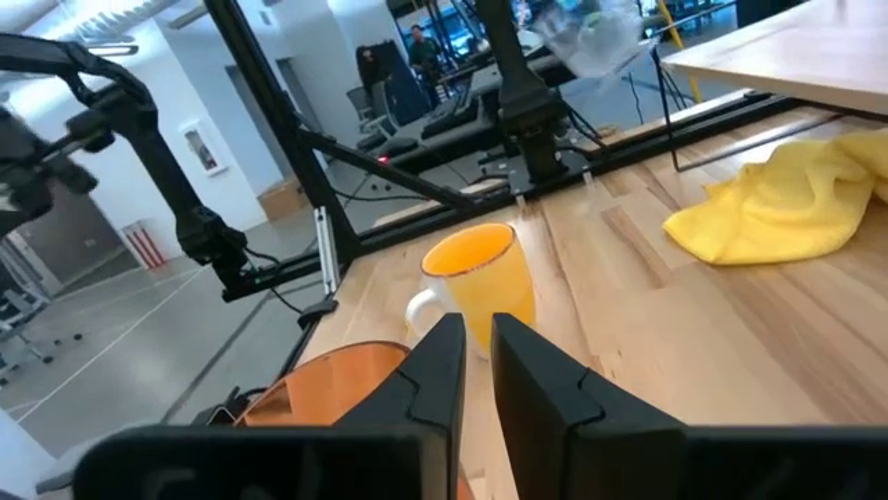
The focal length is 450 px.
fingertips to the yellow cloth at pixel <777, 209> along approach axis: 12.0 inches
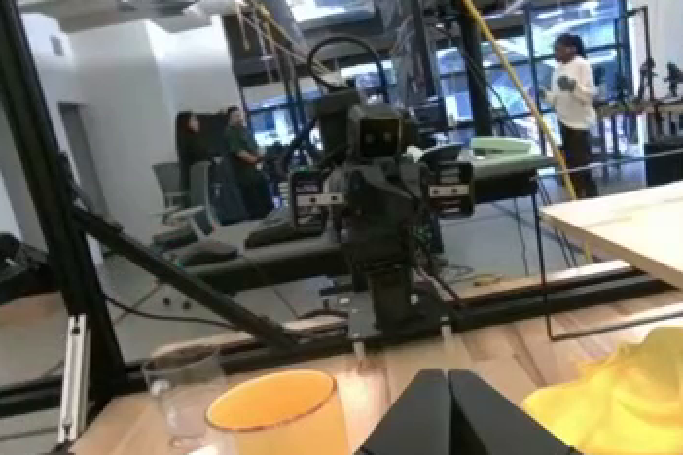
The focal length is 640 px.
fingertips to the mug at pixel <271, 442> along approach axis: 8.8 inches
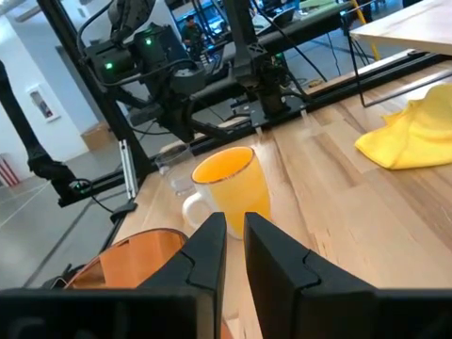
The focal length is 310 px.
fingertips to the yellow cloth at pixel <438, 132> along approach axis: 11.6 inches
